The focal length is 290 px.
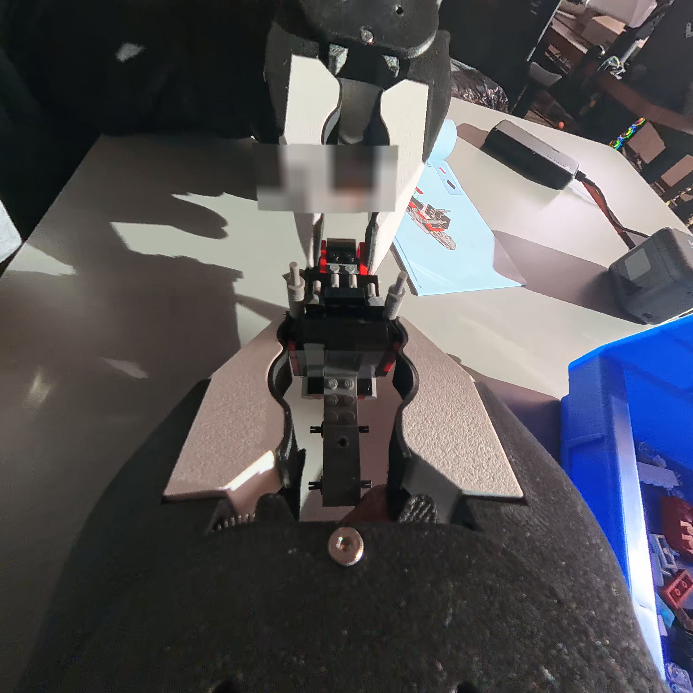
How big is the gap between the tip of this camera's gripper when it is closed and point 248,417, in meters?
0.085

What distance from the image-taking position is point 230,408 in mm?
82

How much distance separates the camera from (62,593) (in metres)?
0.047

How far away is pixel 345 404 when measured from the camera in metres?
0.126

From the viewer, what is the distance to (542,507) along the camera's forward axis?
0.200ft

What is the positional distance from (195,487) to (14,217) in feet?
0.846

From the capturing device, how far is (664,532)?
18.3 centimetres

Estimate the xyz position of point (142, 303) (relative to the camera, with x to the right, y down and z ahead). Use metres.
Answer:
(-0.125, -0.026, 0.177)

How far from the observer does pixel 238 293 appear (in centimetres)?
19.8

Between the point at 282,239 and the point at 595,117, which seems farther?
the point at 595,117

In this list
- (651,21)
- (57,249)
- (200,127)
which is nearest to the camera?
(57,249)

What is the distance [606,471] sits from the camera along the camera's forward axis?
0.468ft

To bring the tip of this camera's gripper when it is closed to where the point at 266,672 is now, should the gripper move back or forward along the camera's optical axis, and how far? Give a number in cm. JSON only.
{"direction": "back", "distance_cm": 11.5}

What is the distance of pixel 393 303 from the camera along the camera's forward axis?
0.112 meters

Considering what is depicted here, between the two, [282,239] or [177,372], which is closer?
[177,372]

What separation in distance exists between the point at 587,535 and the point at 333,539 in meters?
0.050

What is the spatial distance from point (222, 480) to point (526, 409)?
214 millimetres

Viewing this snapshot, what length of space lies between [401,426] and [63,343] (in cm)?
18.5

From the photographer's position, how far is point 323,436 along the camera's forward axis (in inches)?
4.72

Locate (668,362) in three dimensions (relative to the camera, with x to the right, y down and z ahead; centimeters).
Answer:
(18.7, 0.9, 16.9)

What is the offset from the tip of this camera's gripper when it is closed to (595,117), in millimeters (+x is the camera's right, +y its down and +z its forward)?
(802, -719, 781)

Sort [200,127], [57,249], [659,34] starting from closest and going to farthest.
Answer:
[57,249] → [200,127] → [659,34]

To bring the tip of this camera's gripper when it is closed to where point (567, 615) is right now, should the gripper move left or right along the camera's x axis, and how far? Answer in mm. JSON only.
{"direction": "right", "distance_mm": 35}

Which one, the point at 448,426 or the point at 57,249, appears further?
the point at 57,249

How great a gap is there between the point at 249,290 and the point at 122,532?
166 mm

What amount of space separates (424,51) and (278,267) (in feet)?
0.484

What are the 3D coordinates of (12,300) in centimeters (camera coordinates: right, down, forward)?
(-18.3, -2.5, 16.0)
